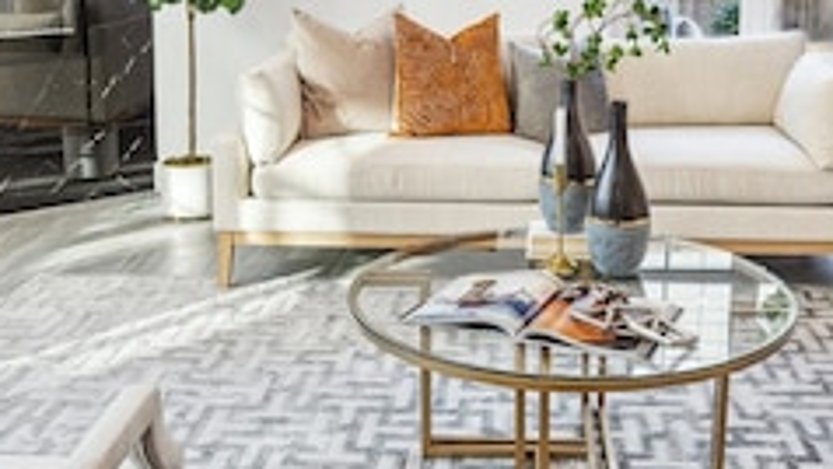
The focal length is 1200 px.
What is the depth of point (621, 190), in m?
2.461
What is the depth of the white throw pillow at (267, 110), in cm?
389.8
